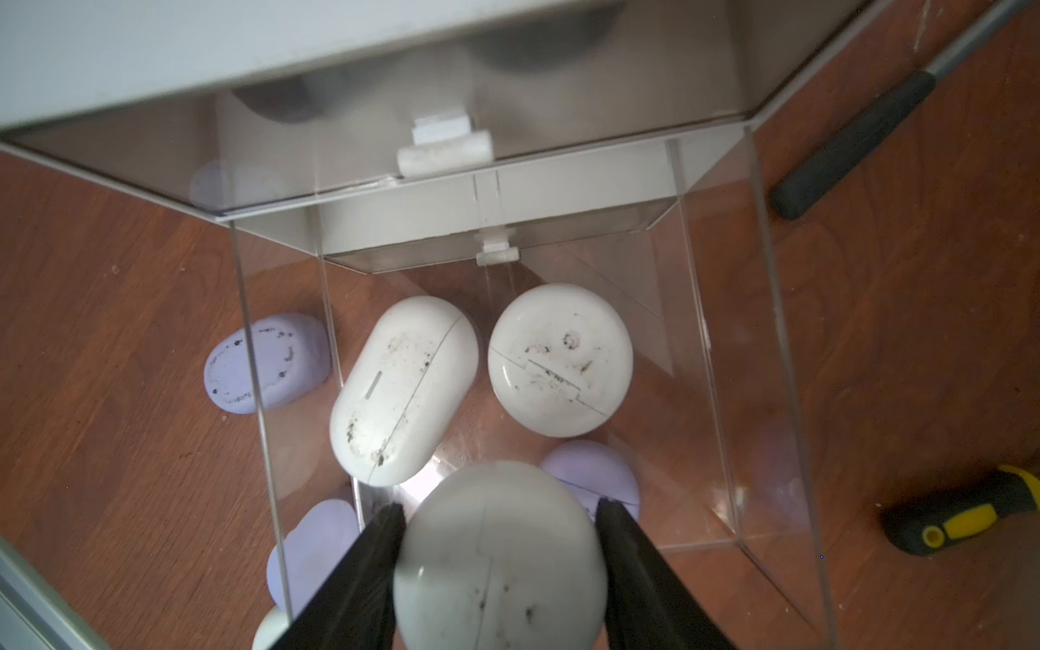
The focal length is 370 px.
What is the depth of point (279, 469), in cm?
20.2
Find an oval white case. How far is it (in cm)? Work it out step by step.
Location: (403, 392)
Opposite edges: (354, 365), (452, 418)
Span in the image = sqrt((452 - 354)^2 + (418 - 365)^2) = 111 px
Physical span ≈ 3.8 cm
Distance = focal length * physical span / span in the image = 370 * 3.8 / 111 = 12.7 cm
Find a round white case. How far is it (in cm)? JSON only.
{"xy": [499, 558], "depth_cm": 7.4}
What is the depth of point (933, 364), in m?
0.172
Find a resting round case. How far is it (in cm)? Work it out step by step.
Location: (560, 361)
Opposite edges: (522, 424), (599, 296)
Span in the image = sqrt((599 - 522)^2 + (424 - 296)^2) = 149 px
Physical span ≈ 4.8 cm
Distance = focal length * physical span / span in the image = 370 * 4.8 / 149 = 11.9 cm
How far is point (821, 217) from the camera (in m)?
0.179
